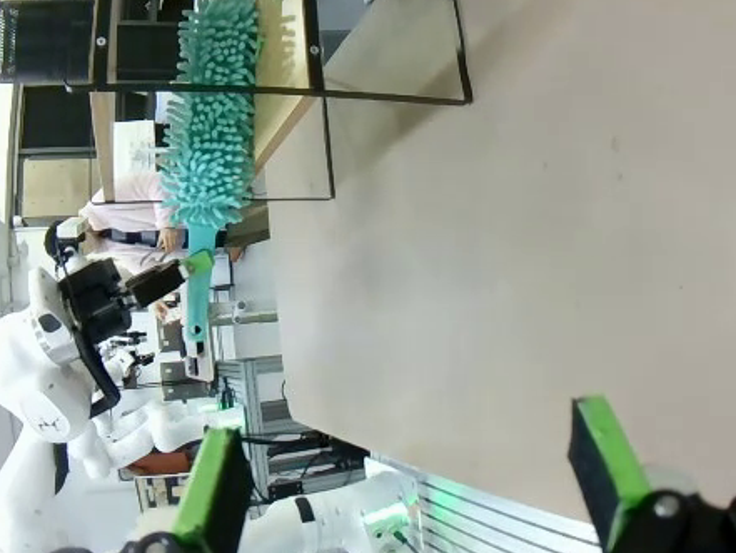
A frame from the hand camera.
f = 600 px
- Under 50cm from the camera, the surface at (393, 381)? True or false?
- False
- How far away does the surface at (473, 371) sit from the point where this was shot? Use centimeters.
- 58.4cm
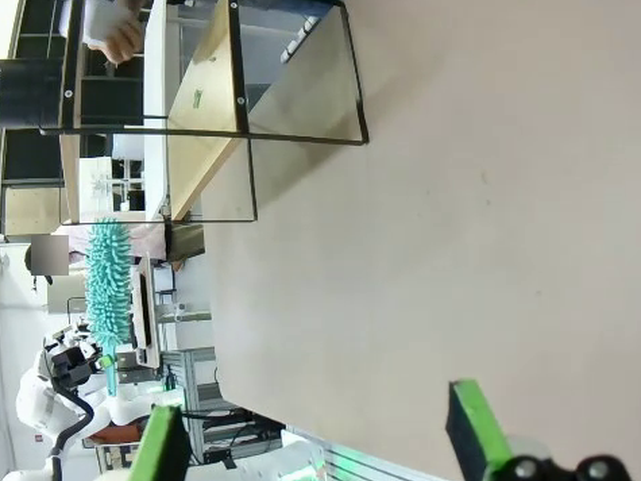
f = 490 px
- Under 20cm from the camera, the surface at (536, 328)? True or false?
- False
- How far away does the surface at (89, 146) sit from the point where this was shot? Use centimeters.
- 559.5cm
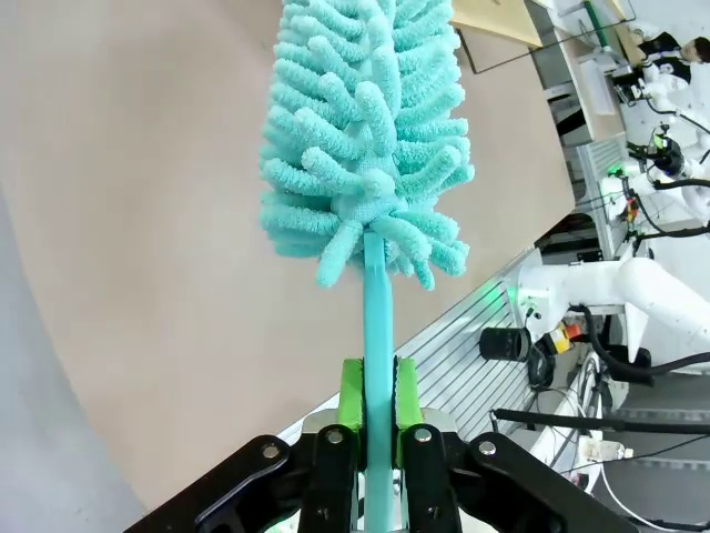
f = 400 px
- Under 7cm from the camera, the surface at (467, 468)? True or false?
- False
- How far away does the surface at (397, 229) sit from the point where this was shot? Use centimeters.
- 13.0cm
